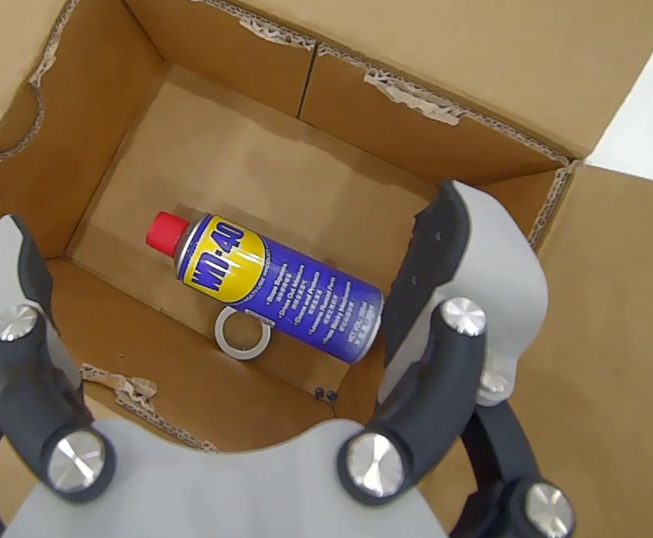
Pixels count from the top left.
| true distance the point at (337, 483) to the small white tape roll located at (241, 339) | 31.7 centimeters |
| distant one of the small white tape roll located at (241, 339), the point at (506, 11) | The small white tape roll located at (241, 339) |
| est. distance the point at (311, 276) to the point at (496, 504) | 24.0 centimeters |
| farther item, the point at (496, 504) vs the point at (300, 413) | The point at (300, 413) |
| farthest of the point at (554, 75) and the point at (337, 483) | The point at (554, 75) |
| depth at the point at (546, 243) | 22.9 centimeters |
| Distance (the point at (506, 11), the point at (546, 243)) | 12.2 centimeters |
